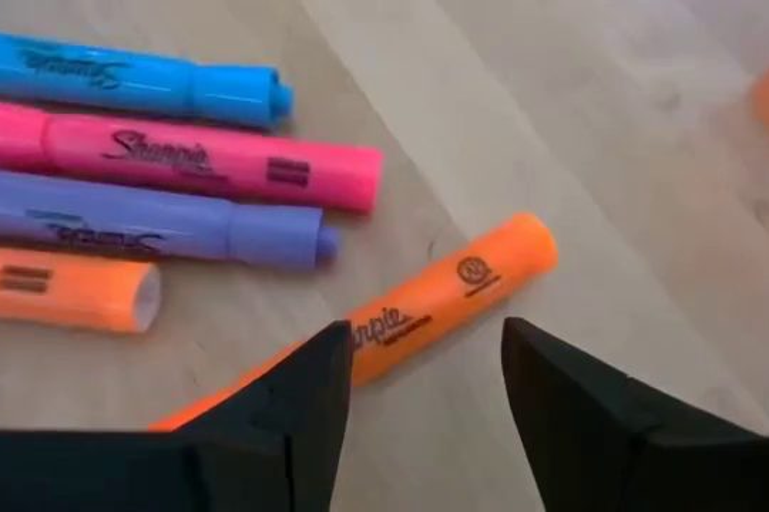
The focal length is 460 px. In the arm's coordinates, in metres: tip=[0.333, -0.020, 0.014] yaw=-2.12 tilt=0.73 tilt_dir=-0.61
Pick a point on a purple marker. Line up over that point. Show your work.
Purple marker: pixel (120, 221)
Spot straight below the gripper: (418, 341)
Offset right in the picture ≈ -0.076 m
Offset up in the picture ≈ 0.028 m
Picture right, in the arm's axes = (cos(yaw), sin(yaw)) = (cos(-2.12), sin(-2.12)) = (-0.522, -0.853)
Picture up, in the arm's axes = (-sin(yaw), cos(yaw)) = (0.853, -0.522)
Move = offset right × picture right + offset up × picture up = -0.076 × (-0.522, -0.853) + 0.028 × (0.853, -0.522) = (0.064, 0.050) m
Goal = tip + move = (0.333, -0.020) + (0.064, 0.050) = (0.397, 0.030) m
Length of the move = √(0.064² + 0.050²) = 0.081 m
Already lined up (within 0.02 m)? 0.081 ≥ 0.02, so no
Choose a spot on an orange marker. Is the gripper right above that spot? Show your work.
Orange marker: pixel (447, 290)
Spot straight below the gripper: (418, 341)
Offset right in the picture ≈ 0.007 m
Offset up in the picture ≈ 0.013 m
Picture right, in the arm's axes = (cos(yaw), sin(yaw)) = (cos(-2.12), sin(-2.12)) = (-0.522, -0.853)
Picture up, in the arm's axes = (-sin(yaw), cos(yaw)) = (0.853, -0.522)
Move = offset right × picture right + offset up × picture up = 0.007 × (-0.522, -0.853) + 0.013 × (0.853, -0.522) = (0.007, -0.013) m
Goal = tip + move = (0.333, -0.020) + (0.007, -0.013) = (0.340, -0.033) m
Length of the move = √(0.007² + (-0.013)²) = 0.015 m
Lined up (within 0.02 m)? 0.015 < 0.02, so yes
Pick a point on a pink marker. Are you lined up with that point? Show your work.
Pink marker: pixel (177, 150)
Spot straight below the gripper: (418, 341)
Offset right in the picture ≈ -0.065 m
Offset up in the picture ≈ 0.051 m
Picture right, in the arm's axes = (cos(yaw), sin(yaw)) = (cos(-2.12), sin(-2.12)) = (-0.522, -0.853)
Picture up, in the arm's axes = (-sin(yaw), cos(yaw)) = (0.853, -0.522)
Move = offset right × picture right + offset up × picture up = -0.065 × (-0.522, -0.853) + 0.051 × (0.853, -0.522) = (0.077, 0.029) m
Goal = tip + move = (0.333, -0.020) + (0.077, 0.029) = (0.410, 0.009) m
Length of the move = √(0.077² + 0.029²) = 0.082 m
Lined up (within 0.02 m)? 0.082 ≥ 0.02, so no
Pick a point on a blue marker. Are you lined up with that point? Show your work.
Blue marker: pixel (107, 78)
Spot straight below the gripper: (418, 341)
Offset right in the picture ≈ -0.087 m
Offset up in the picture ≈ 0.072 m
Picture right, in the arm's axes = (cos(yaw), sin(yaw)) = (cos(-2.12), sin(-2.12)) = (-0.522, -0.853)
Picture up, in the arm's axes = (-sin(yaw), cos(yaw)) = (0.853, -0.522)
Move = offset right × picture right + offset up × picture up = -0.087 × (-0.522, -0.853) + 0.072 × (0.853, -0.522) = (0.107, 0.037) m
Goal = tip + move = (0.333, -0.020) + (0.107, 0.037) = (0.440, 0.017) m
Length of the move = √(0.107² + 0.037²) = 0.113 m
Lined up (within 0.02 m)? 0.113 ≥ 0.02, so no
